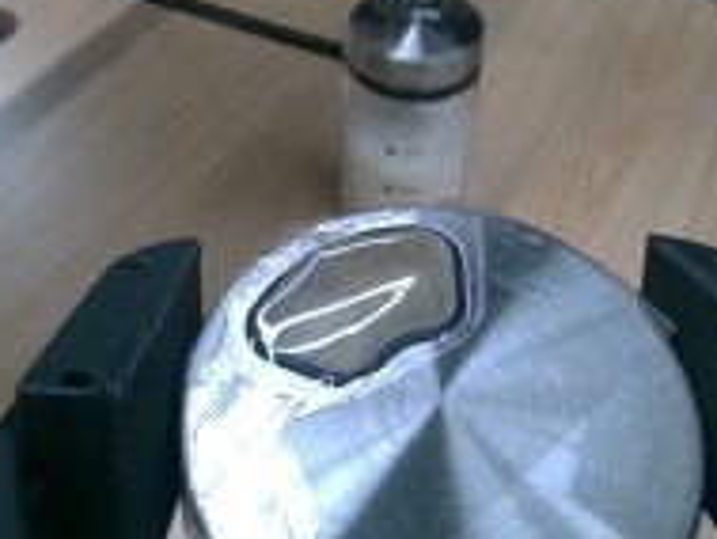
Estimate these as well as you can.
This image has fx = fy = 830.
What's the 3D distance the surface at column 9, row 203 to the surface at column 438, row 85? (in millimetres) Number only.
Answer:
217
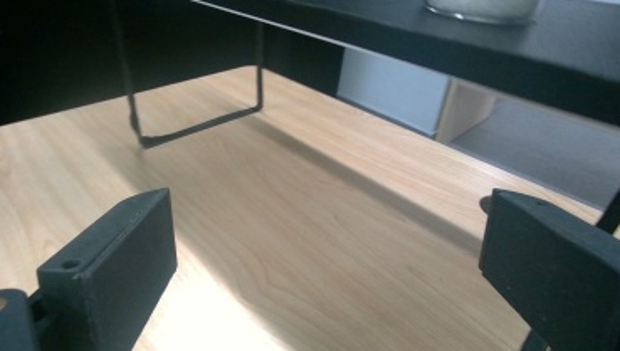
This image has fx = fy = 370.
What's the 3D distance the surface at column 150, row 324 to the surface at column 49, row 321? (in millimetres) Number only.
Answer:
357
